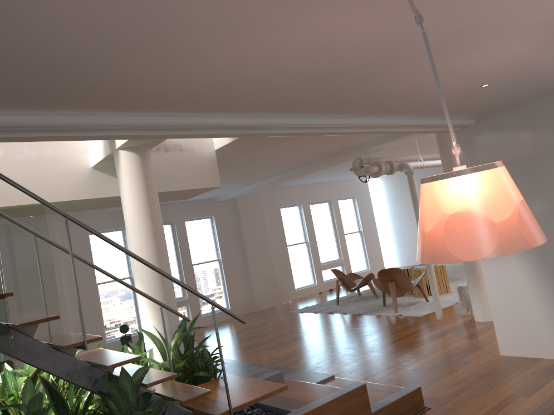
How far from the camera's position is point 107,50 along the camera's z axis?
1.87 m

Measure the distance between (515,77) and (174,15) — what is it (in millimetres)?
2733

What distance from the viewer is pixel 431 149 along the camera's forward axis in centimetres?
1035

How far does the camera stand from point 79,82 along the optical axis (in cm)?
212

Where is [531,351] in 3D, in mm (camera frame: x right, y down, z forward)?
(2392, 1358, 4636)

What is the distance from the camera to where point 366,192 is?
1439 centimetres

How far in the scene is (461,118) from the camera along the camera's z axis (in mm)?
4704

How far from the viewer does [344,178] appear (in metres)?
13.0

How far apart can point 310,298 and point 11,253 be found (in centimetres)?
822

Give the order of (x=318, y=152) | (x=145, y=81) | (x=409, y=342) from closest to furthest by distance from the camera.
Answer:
(x=145, y=81) → (x=409, y=342) → (x=318, y=152)

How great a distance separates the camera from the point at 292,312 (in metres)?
10.1

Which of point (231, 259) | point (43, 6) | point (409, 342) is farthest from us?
point (231, 259)

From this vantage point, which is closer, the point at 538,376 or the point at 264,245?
the point at 538,376

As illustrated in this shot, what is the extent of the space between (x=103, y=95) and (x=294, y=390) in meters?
2.77

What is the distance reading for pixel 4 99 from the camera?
215 centimetres

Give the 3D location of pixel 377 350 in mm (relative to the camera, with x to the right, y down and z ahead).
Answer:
(1215, 1721, 5954)

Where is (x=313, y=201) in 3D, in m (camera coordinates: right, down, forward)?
(0.98, -0.17, 13.10)

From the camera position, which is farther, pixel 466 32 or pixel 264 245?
pixel 264 245

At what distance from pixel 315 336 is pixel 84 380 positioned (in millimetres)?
4944

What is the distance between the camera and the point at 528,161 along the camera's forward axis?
447 cm

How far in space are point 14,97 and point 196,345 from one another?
7.00 metres

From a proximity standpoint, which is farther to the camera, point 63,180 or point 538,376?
point 63,180

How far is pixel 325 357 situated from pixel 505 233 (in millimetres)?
5123
